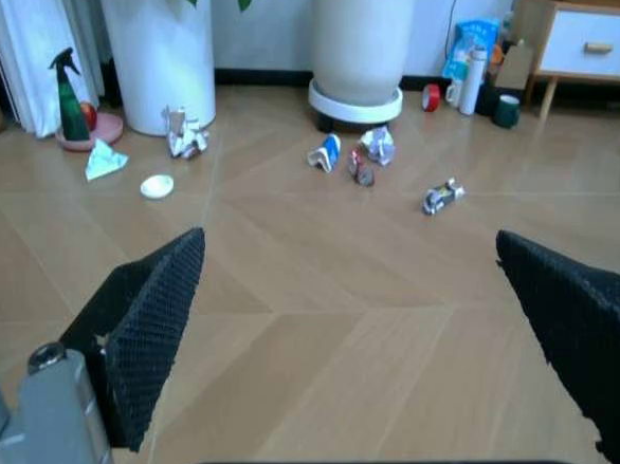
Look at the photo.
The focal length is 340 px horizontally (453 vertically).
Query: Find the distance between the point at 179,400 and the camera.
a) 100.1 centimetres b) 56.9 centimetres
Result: b)
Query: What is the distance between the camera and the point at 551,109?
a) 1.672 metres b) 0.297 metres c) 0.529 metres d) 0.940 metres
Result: a)
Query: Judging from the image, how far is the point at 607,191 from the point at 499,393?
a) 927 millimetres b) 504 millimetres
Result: a)
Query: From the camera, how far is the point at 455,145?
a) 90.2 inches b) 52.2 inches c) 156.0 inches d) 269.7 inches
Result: b)
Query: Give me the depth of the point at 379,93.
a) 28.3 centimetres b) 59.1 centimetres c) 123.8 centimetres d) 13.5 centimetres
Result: c)
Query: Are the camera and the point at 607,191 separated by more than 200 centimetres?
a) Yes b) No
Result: b)
